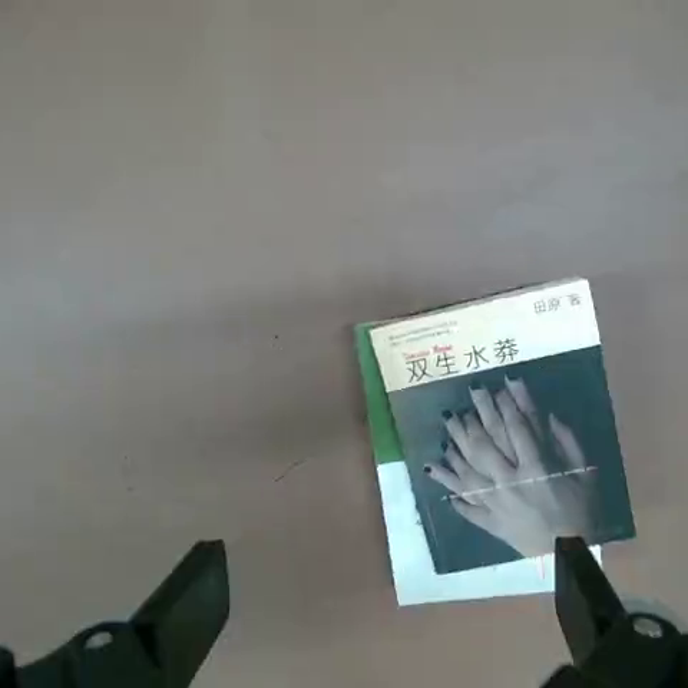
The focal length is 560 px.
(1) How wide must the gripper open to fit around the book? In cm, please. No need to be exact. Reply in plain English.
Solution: Looks like 19 centimeters.
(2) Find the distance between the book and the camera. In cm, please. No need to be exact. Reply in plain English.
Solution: 43 centimeters or so.
